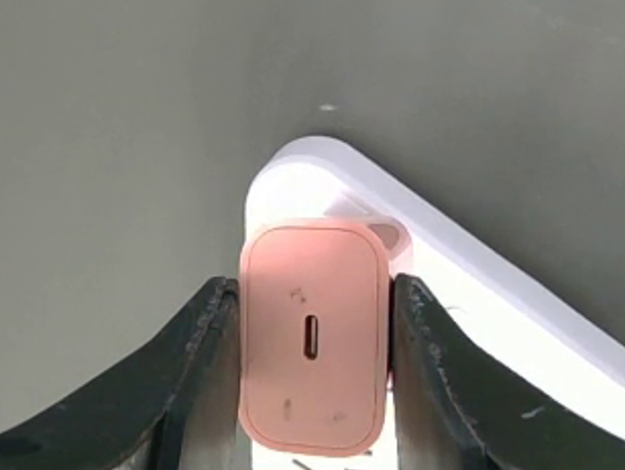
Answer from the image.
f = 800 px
(1) What's the distance between the spot at 424,224 and the spot at 13,60 in centimeters?
Solution: 11.6 cm
(2) How far from the camera would you say the spot at 13,60 is in centimeters?
Solution: 20.8 cm
(3) Range to the spot at 88,25 in centimeters?
Solution: 20.5 cm
(4) Distance of the spot at 243,355 from the lens in centimeters?
Solution: 11.0 cm
(5) Please tell me the depth of the spot at 595,96 as seen from the camera. [centimeters]
Solution: 20.9 cm
(6) The spot at 237,133 — depth in centimeters?
Solution: 21.4 cm
(7) Depth reading at the spot at 184,45 in centimeters?
Solution: 20.6 cm
(8) Find the depth of the spot at 424,224. [centimeters]
Solution: 18.6 cm
